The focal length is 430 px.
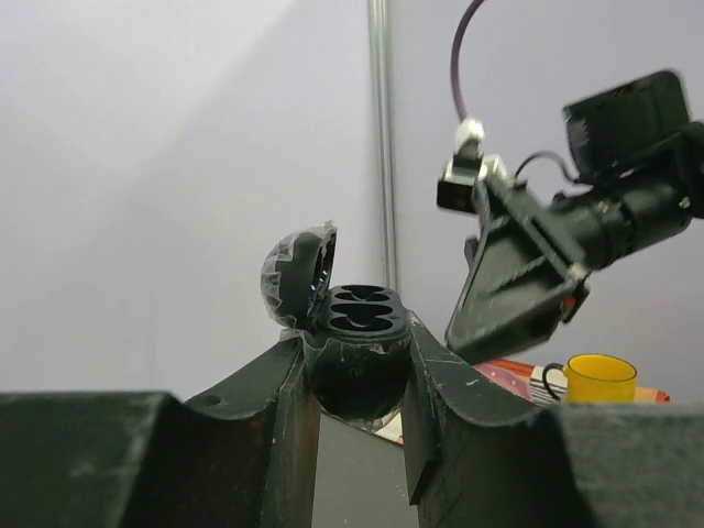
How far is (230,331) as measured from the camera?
77.6cm

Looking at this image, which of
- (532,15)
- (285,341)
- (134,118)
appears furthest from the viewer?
(532,15)

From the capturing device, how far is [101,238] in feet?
1.983

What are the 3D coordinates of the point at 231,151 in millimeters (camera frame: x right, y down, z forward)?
(-218, -196, 739)

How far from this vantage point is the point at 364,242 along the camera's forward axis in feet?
3.344

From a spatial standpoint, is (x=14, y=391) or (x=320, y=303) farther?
(x=14, y=391)

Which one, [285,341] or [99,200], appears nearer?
[285,341]

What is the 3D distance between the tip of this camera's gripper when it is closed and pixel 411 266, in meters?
0.905

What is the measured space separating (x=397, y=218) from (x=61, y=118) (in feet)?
2.281

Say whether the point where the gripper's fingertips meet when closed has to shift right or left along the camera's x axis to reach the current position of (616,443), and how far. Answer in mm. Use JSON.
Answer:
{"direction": "right", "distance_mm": 19}

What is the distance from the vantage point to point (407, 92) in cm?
96.1

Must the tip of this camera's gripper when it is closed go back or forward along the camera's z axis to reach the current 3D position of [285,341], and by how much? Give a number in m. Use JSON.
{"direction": "back", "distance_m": 0.038}

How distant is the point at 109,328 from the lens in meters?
0.623

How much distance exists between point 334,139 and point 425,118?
0.677 ft

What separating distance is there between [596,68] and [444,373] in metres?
0.805

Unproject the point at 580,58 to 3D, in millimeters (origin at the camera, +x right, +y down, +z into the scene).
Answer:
(378, -349, 722)

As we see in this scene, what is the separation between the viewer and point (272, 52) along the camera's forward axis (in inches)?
30.58

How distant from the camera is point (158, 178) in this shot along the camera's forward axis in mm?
655

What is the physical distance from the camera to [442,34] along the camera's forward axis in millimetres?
878

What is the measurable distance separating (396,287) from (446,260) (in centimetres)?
16.5

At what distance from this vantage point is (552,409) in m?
0.034

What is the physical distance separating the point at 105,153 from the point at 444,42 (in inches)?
26.54

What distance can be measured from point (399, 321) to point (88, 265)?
616 mm

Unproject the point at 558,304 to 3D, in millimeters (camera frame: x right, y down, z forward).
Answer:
(121, 24, 258)

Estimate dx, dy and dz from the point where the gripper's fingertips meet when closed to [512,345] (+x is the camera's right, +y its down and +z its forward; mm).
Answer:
(106, 37, 148)

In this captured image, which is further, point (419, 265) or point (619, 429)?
point (419, 265)

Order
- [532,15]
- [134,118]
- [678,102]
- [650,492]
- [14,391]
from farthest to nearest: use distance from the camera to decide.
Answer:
1. [532,15]
2. [134,118]
3. [14,391]
4. [678,102]
5. [650,492]
